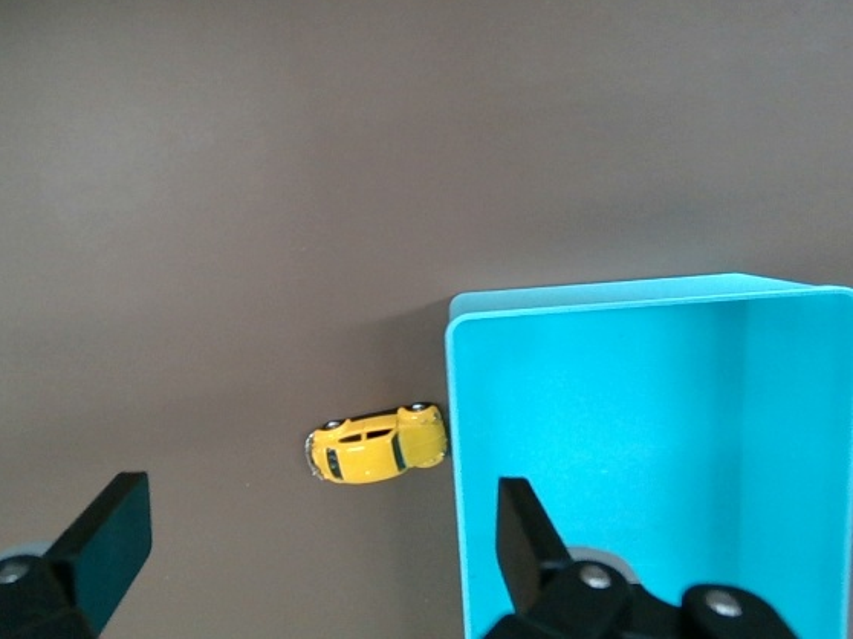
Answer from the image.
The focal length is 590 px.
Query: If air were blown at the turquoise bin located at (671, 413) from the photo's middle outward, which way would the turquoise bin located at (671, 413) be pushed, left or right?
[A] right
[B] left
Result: A
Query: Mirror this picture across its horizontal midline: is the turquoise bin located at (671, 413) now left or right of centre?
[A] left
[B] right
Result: B
